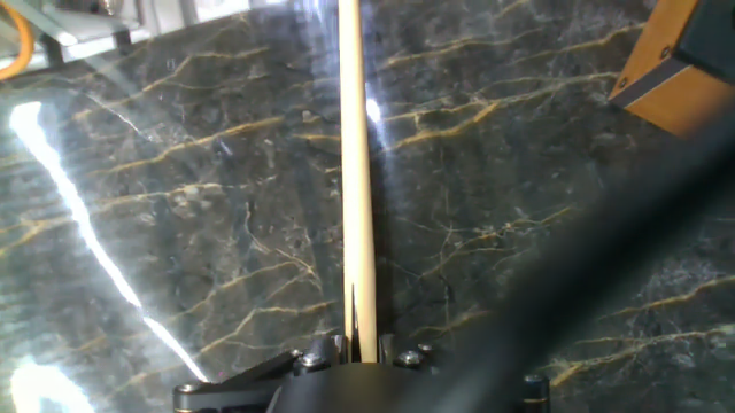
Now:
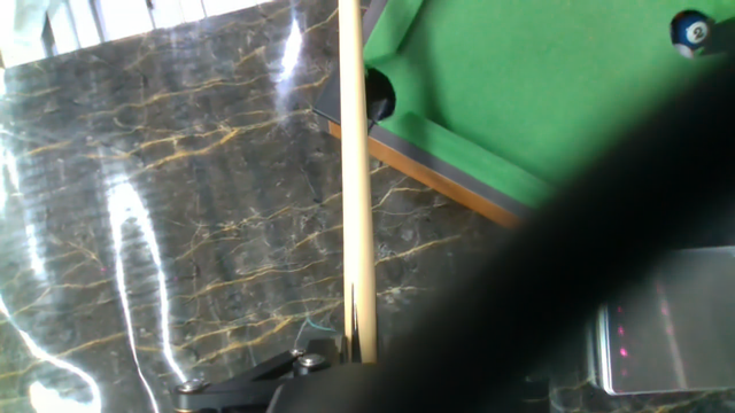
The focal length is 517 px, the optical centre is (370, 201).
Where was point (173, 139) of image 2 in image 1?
[415, 115]
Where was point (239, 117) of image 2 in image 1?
[499, 86]
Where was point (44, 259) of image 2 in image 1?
[246, 273]
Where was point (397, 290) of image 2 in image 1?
[730, 328]
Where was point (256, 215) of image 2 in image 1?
[524, 218]
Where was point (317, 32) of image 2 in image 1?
out of view
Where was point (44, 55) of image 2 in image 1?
[248, 7]
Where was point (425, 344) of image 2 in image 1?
out of view
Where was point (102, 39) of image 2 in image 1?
out of view
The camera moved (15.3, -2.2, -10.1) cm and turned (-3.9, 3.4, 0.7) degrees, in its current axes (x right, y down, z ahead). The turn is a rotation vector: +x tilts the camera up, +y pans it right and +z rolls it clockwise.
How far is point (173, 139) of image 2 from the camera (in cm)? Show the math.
In image 1: (415, 115)
Lens distortion: small
Corrected for the turn = (415, 115) rotated by (3.9, -3.4, -0.7) degrees = (383, 78)
Disparity in x = 383 - 173 = 210 px
Pixels from centre = 383 - 370 = 13 px
Depth = (focal length * move right - pixels from centre * move ahead) / disparity = (517 * 15.3 - 13 * (-10.1)) / 210 = (7910.1 - (-131.3)) / 210 = 8041.4 / 210 = 38.3 cm
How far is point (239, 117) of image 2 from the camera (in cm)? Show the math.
In image 1: (499, 86)
Lens distortion: small
Corrected for the turn = (499, 86) rotated by (3.9, -3.4, -0.7) degrees = (467, 49)
Disparity in x = 467 - 239 = 228 px
Pixels from centre = 467 - 370 = 97 px
Depth = (focal length * move right - pixels from centre * move ahead) / disparity = (517 * 15.3 - 97 * (-10.1)) / 228 = (7910.1 - (-979.7)) / 228 = 8889.8 / 228 = 39.0 cm
